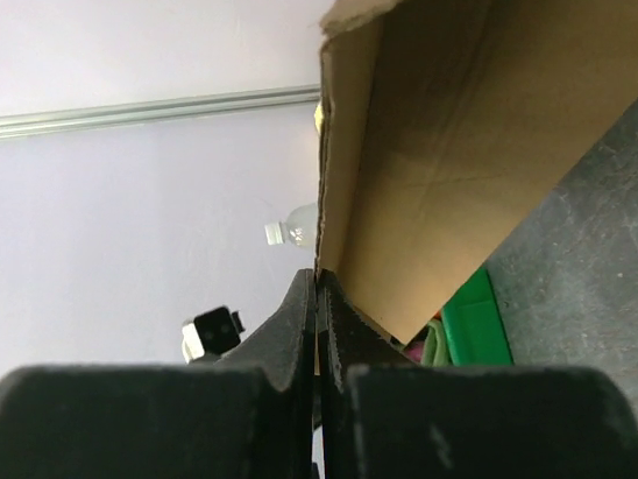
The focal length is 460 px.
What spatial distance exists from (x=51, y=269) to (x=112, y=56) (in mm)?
397

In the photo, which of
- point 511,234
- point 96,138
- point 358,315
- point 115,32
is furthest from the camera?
point 96,138

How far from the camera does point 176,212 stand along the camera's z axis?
0.879 m

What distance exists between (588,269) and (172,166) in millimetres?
774

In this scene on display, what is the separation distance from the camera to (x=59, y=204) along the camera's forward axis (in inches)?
33.93

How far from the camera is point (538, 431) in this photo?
3.2 centimetres

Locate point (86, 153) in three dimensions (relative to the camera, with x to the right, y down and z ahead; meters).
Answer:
(-0.457, -0.170, 0.890)

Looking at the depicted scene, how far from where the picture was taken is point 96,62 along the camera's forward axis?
0.766 meters

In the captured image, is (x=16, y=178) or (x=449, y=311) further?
(x=16, y=178)

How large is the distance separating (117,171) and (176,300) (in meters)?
0.282

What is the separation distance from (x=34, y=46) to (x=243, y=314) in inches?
21.93

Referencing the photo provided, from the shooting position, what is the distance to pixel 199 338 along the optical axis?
0.405 meters

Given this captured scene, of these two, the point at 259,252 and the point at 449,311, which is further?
the point at 259,252

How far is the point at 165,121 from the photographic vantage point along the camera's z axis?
0.922 meters

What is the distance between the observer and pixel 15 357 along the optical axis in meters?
0.790

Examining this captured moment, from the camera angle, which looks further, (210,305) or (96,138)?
(96,138)

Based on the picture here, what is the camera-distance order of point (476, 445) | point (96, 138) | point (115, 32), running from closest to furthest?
point (476, 445) < point (115, 32) < point (96, 138)

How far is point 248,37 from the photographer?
0.766 meters

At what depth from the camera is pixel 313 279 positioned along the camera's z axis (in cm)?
14.0

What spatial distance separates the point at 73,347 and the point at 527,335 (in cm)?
73.9

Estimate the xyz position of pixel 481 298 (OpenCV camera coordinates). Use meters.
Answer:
(0.159, 0.058, 0.446)

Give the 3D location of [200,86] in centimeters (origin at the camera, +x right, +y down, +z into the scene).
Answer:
(-23.1, -29.8, 88.1)

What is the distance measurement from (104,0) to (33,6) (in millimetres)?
98
